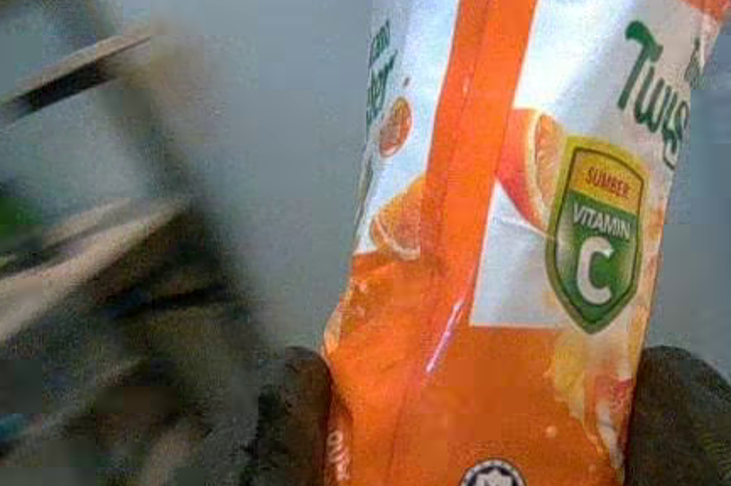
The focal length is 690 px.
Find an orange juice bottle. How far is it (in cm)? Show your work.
Pixel: (514, 250)
Edge pixels: (353, 243), (655, 282)
Span in the image = √((655 − 353)² + (282 − 243)²) = 305 px
True span ≈ 3.7 cm
Distance from the camera = focal length × true span ÷ span in the image = 690 × 3.7 ÷ 305 = 8.4 cm
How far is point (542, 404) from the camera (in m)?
0.079
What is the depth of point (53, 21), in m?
0.887
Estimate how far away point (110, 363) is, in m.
0.879
